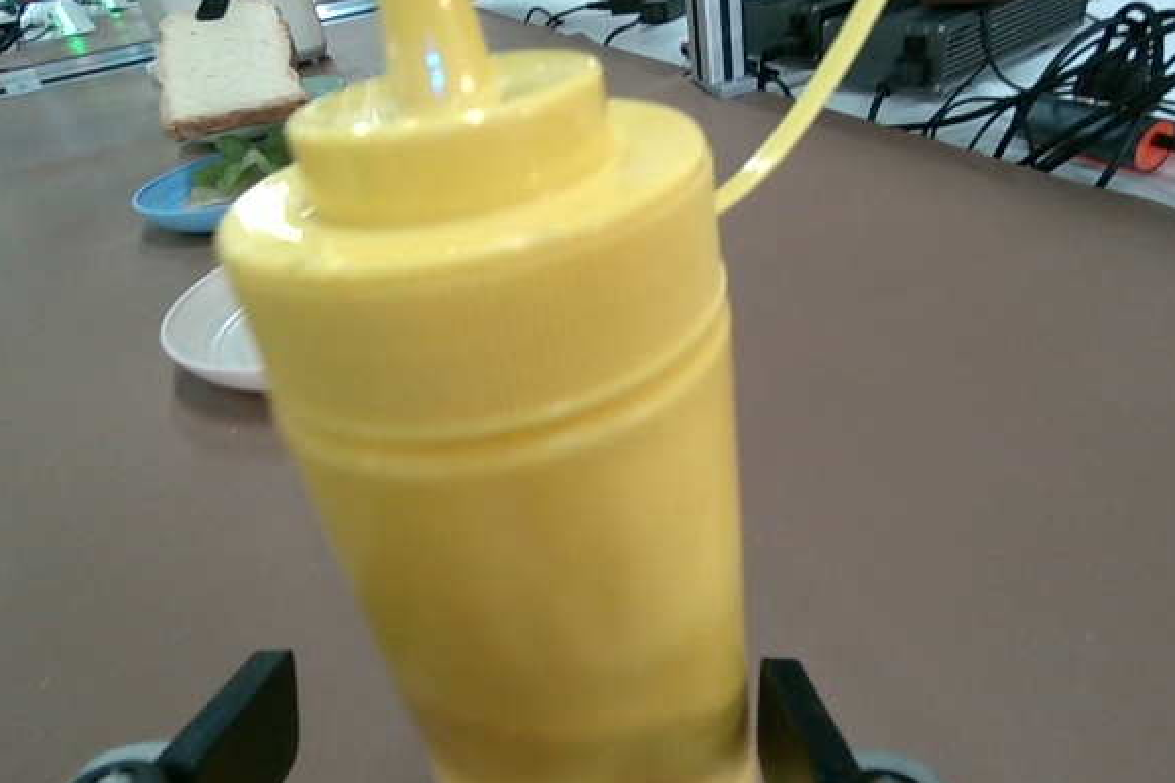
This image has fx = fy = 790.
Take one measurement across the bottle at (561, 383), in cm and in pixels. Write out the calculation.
True size: about 5.5 cm
Opposite edges: (272, 401), (731, 373)
Apparent size = sqrt((731 - 272)^2 + (401 - 373)^2) = 460 px
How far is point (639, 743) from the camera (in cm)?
11.6
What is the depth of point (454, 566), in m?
0.093
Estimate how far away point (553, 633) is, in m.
0.100
